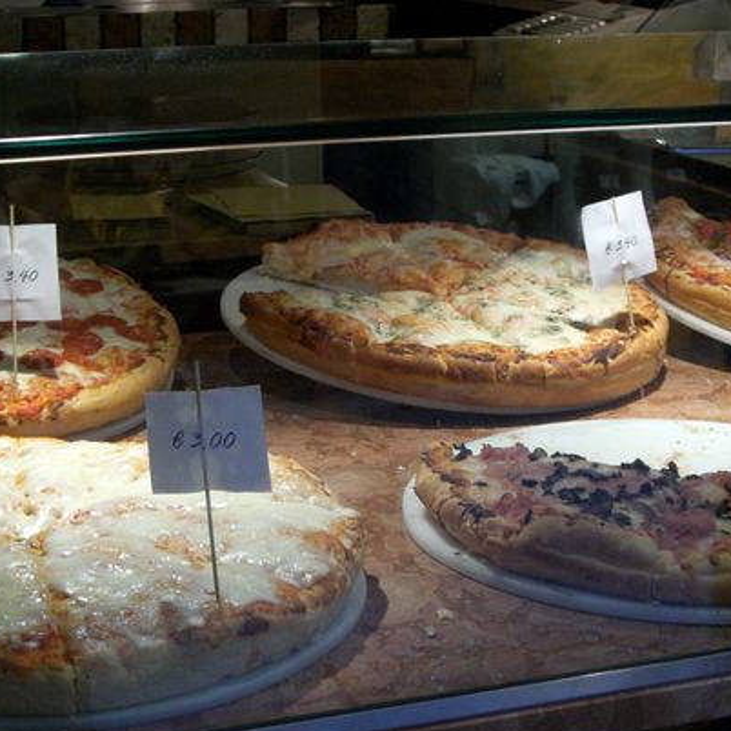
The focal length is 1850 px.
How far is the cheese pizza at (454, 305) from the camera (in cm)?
163.6
